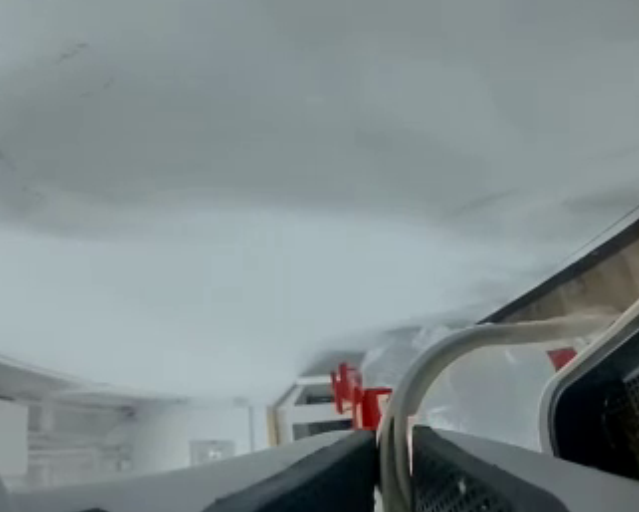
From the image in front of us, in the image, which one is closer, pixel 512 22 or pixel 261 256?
pixel 512 22

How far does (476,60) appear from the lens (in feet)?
0.516

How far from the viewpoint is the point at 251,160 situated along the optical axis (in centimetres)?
25.1

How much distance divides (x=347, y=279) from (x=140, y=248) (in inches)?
11.65

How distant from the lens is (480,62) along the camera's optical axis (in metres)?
0.158

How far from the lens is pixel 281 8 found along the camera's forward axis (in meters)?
0.142

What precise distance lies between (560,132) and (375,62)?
0.169 meters

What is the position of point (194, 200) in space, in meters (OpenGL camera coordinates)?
(-0.125, 0.055, -0.298)

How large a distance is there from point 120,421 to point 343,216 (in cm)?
314.7

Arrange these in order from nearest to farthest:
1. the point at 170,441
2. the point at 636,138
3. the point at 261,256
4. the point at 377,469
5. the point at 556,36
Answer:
1. the point at 377,469
2. the point at 556,36
3. the point at 636,138
4. the point at 261,256
5. the point at 170,441

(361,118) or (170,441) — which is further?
(170,441)

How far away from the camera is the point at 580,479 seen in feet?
0.148

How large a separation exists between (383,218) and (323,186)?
0.083 meters

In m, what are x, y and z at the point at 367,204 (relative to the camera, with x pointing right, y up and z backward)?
(0.048, 0.054, -0.305)

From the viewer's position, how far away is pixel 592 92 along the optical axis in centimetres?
15.4

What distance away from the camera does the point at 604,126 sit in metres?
0.178

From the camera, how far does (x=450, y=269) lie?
0.446 metres

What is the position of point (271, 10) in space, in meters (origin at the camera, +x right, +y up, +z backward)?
(-0.031, 0.132, -0.143)

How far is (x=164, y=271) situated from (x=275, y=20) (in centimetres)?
38.6

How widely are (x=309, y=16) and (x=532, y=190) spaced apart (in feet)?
0.877

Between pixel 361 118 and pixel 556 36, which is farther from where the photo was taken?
pixel 361 118

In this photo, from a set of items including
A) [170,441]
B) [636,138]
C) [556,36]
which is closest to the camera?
[556,36]

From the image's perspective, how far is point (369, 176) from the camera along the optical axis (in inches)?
10.48
